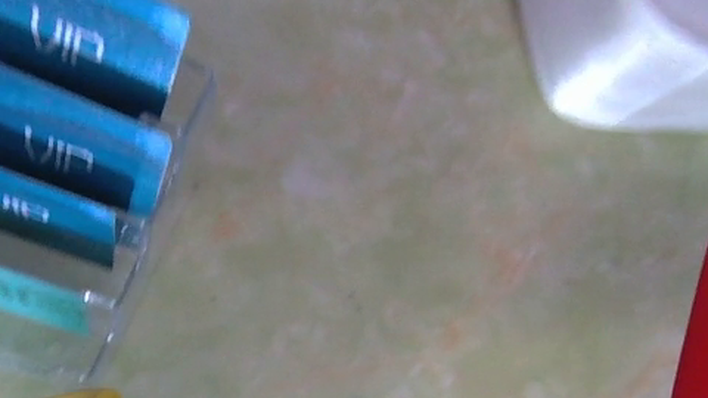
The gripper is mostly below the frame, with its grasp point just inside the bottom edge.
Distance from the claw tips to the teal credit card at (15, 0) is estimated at 0.16 m.
